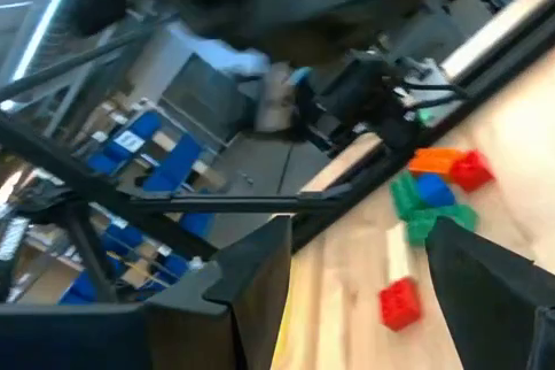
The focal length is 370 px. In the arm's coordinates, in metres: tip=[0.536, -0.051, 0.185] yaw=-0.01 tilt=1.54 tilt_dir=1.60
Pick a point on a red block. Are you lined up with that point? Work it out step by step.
Red block: pixel (399, 295)
Spot straight below the gripper: below the image
Error right in the image ≈ -0.090 m
Error up in the image ≈ 0.155 m
Image right, in the arm's axes = (cos(yaw), sin(yaw)) = (cos(-0.01), sin(-0.01)) = (1.000, -0.010)
Image up, in the arm's axes = (-sin(yaw), cos(yaw)) = (0.010, 1.000)
Move = error right * image right + error up * image up = -0.090 * (1.000, -0.010) + 0.155 * (0.010, 1.000) = (-0.088, 0.156) m
New position = tip + move = (0.536, -0.051) + (-0.088, 0.156) = (0.448, 0.105) m
Distance to move = sqrt((-0.088)^2 + 0.156^2) = 0.179 m
Lined up (within 0.02 m)? 0.179 >= 0.02, so no
